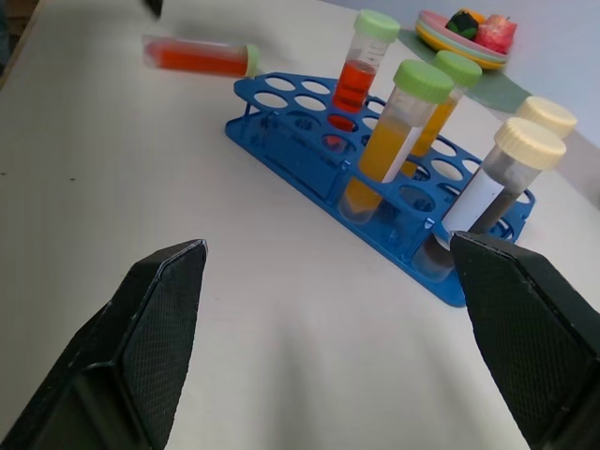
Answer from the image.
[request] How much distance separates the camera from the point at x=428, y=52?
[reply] 69.5 centimeters
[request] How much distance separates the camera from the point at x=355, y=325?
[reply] 22.1 centimeters
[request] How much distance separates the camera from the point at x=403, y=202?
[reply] 24.7 centimeters
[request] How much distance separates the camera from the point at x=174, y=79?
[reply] 36.9 centimeters
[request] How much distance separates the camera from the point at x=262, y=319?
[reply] 20.6 centimeters
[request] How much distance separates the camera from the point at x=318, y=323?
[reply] 21.5 centimeters
